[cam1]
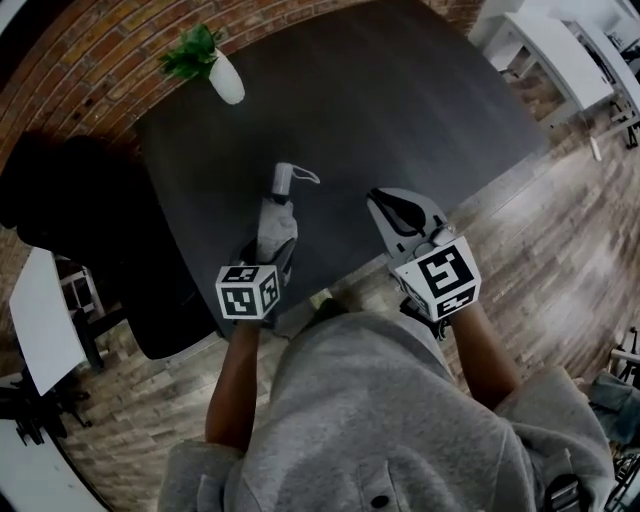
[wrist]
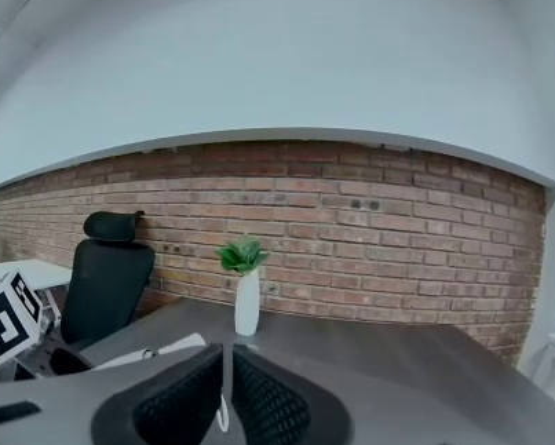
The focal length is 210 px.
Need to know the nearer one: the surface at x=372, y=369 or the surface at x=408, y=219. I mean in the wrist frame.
the surface at x=372, y=369

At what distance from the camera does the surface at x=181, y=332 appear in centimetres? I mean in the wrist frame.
51.6 cm

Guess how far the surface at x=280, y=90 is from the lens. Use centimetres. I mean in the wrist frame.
70.5 cm

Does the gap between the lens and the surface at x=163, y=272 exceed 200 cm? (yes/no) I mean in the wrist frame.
no

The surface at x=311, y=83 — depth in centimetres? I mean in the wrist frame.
69.8 cm

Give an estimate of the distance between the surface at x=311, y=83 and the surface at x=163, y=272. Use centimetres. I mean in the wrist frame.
99.0 cm

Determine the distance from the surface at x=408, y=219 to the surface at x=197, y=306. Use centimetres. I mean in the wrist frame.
88.9 cm

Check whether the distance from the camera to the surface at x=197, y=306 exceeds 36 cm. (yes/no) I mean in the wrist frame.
yes

